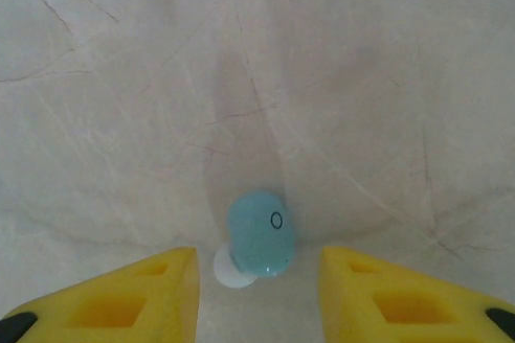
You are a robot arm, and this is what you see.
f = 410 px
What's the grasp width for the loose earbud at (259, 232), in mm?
17 mm

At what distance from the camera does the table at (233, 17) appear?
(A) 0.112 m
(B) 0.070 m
A

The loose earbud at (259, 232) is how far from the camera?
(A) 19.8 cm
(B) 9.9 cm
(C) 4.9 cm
B

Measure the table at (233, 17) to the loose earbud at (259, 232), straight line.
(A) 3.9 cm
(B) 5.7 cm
B

